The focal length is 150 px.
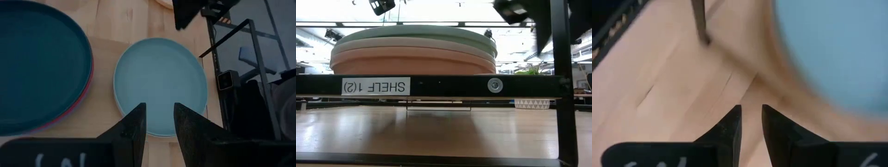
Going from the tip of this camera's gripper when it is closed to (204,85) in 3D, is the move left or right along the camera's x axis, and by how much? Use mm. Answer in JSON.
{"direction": "right", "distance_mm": 108}

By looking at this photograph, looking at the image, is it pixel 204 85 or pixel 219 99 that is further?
pixel 219 99

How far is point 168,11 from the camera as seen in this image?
0.473 metres

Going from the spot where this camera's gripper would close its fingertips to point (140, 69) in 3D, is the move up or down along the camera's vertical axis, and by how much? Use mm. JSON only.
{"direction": "up", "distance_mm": 51}

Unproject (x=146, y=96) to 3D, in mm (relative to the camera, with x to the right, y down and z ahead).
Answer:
(-5, 22, 306)

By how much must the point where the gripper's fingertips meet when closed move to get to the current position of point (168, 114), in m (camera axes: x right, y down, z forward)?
(0.029, 0.041, 0.194)

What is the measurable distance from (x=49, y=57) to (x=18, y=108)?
0.084 meters

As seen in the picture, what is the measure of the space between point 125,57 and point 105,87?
0.232ft

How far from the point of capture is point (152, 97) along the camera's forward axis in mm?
308

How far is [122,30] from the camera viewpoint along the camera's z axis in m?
0.399

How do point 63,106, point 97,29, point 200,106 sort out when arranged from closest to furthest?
point 63,106 → point 200,106 → point 97,29

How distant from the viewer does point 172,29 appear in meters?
0.452

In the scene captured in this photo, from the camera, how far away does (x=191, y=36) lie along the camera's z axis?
0.467m

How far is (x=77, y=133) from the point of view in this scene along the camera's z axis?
0.248 m

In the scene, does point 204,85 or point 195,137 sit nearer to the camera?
point 195,137

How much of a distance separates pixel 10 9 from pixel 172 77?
304 mm

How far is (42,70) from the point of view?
22.9 centimetres

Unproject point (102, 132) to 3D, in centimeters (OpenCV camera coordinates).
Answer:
(-8.1, 8.3, 26.0)

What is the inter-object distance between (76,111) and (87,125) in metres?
0.030

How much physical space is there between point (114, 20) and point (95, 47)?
135mm

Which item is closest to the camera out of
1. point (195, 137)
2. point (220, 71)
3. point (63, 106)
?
point (195, 137)

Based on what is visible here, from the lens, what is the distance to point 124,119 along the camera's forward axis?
78mm

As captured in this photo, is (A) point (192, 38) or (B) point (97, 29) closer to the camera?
(B) point (97, 29)

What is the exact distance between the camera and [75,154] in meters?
0.034

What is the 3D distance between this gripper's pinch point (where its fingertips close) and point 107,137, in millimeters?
57

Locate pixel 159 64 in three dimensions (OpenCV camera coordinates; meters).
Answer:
(0.023, -0.044, 0.341)

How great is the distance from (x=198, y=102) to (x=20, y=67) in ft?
1.039
